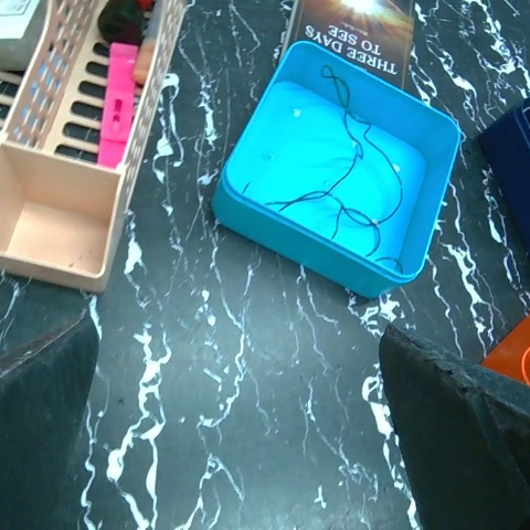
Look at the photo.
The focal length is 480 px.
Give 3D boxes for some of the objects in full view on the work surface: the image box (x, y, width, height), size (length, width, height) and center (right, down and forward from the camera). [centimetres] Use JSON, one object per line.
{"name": "light blue plastic bin", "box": [212, 41, 248, 256], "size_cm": [19.7, 19.0, 5.8], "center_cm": [7.0, -8.7, 44.5]}

